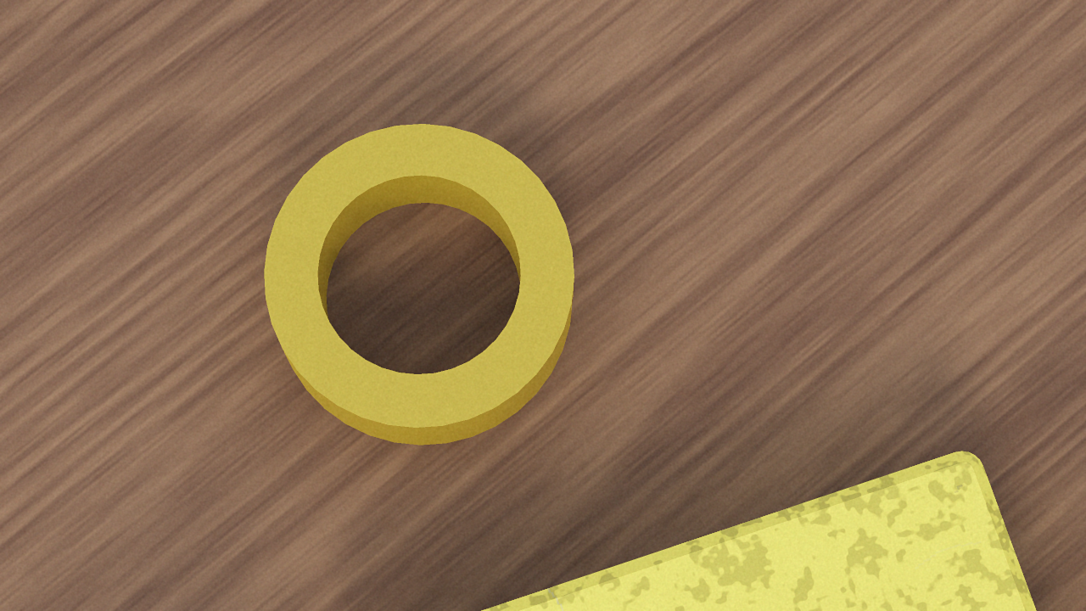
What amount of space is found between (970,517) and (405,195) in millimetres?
105

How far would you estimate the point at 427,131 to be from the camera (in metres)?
0.445

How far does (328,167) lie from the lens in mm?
444

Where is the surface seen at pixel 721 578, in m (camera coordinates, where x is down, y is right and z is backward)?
(0.041, 0.027, -0.423)

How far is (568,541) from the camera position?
1.482ft

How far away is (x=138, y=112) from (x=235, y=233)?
0.087 ft

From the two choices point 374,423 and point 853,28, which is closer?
point 374,423

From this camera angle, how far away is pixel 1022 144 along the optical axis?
18.29 inches

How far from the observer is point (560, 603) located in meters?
0.423

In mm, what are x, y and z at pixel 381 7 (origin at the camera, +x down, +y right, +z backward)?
(-50, -27, -469)

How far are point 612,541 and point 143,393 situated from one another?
0.263 feet

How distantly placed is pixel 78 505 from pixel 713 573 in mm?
105

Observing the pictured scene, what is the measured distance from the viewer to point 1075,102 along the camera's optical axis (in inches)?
18.34

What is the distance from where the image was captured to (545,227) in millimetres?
442

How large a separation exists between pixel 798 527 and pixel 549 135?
8.3cm

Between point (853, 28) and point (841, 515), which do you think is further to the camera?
point (853, 28)

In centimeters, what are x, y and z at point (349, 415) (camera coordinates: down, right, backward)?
(1.7, -3.1, -44.2)

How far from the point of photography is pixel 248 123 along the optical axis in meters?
0.465

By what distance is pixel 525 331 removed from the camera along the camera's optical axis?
0.439 metres

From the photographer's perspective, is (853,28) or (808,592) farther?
(853,28)
